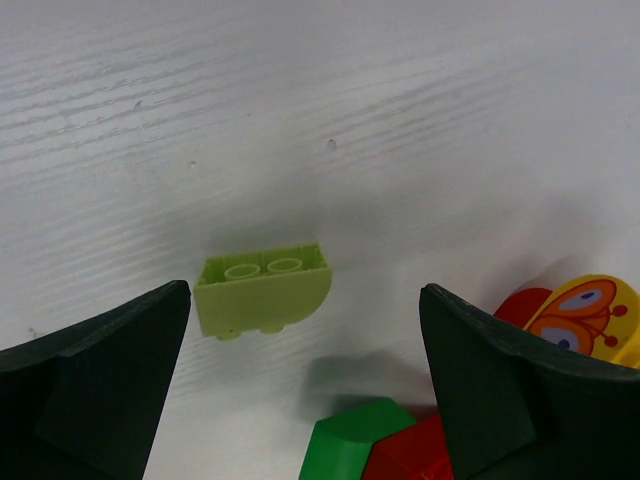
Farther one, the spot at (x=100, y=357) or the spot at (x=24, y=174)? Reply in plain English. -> Between the spot at (x=100, y=357) and the spot at (x=24, y=174), the one lying at greater depth is the spot at (x=24, y=174).
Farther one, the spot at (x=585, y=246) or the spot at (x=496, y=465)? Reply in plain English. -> Between the spot at (x=585, y=246) and the spot at (x=496, y=465), the one lying at greater depth is the spot at (x=585, y=246).
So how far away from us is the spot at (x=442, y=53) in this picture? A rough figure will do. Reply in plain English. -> The camera's distance to the spot at (x=442, y=53) comes out to 14 centimetres.
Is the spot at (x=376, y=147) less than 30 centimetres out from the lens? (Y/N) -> Y
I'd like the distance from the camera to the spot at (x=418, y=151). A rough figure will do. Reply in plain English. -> The camera's distance to the spot at (x=418, y=151) comes out to 15 centimetres.
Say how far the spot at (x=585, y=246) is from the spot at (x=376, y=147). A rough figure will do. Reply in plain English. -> The distance from the spot at (x=585, y=246) to the spot at (x=376, y=147) is 11 centimetres.
